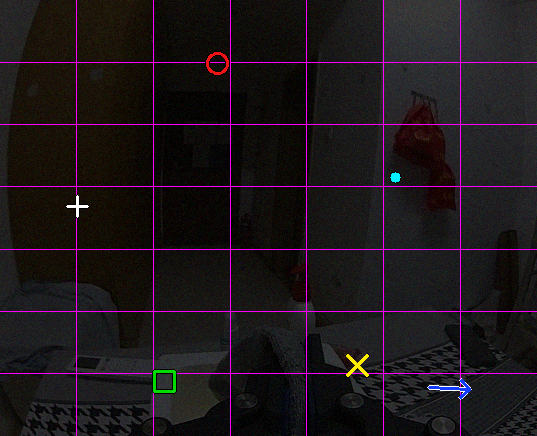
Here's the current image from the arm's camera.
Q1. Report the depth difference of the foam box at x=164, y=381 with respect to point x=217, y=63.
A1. roughly -332 centimetres

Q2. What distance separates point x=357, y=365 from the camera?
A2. roughly 47 centimetres

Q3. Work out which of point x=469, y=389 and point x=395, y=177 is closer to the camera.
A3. point x=469, y=389

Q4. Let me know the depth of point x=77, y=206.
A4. roughly 117 centimetres

